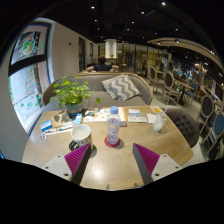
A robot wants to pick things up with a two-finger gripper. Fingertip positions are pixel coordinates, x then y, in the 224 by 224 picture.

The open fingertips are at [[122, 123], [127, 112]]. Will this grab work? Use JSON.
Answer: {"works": false, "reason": "misses"}

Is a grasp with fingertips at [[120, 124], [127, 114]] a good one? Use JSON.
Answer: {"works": false, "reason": "misses"}

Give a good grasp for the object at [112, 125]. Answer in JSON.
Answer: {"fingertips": [[106, 115], [121, 114]]}

